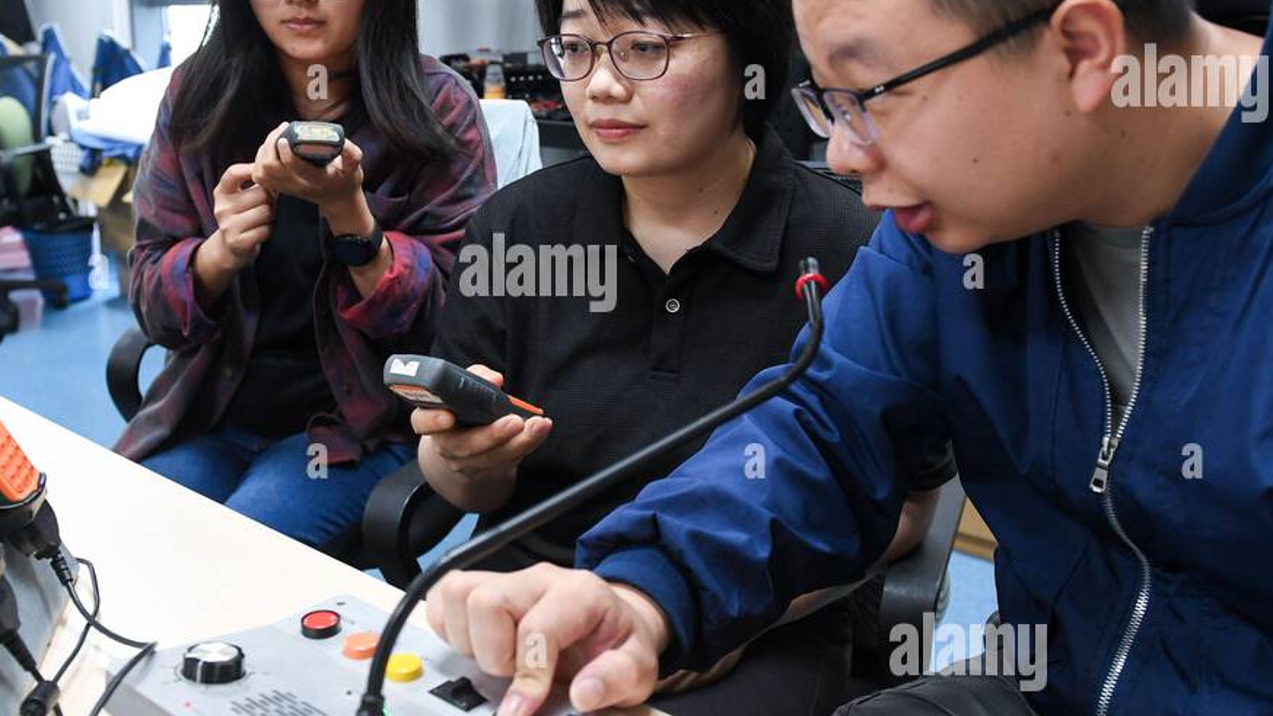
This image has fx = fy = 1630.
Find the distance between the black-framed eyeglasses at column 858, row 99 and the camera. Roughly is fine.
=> 84 centimeters
